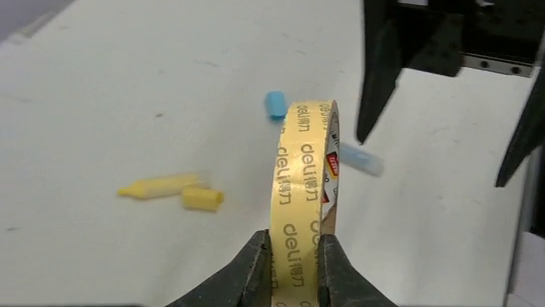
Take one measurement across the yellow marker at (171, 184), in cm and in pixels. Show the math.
Real size ~ 9.6 cm
Opposite edges: (118, 193), (204, 180)
Size in pixels = sqrt((204 - 118)**2 + (193 - 180)**2) = 87 px
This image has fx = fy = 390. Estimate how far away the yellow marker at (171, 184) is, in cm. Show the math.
Distance = focal length * real size / size in pixels = 390 * 9.6 / 87 = 43.0 cm
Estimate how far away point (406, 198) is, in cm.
50.2
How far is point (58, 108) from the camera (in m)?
0.487
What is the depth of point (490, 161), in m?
0.549
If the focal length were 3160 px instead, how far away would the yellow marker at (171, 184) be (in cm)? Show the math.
Distance = focal length * real size / size in pixels = 3160 * 9.6 / 87 = 348.7 cm
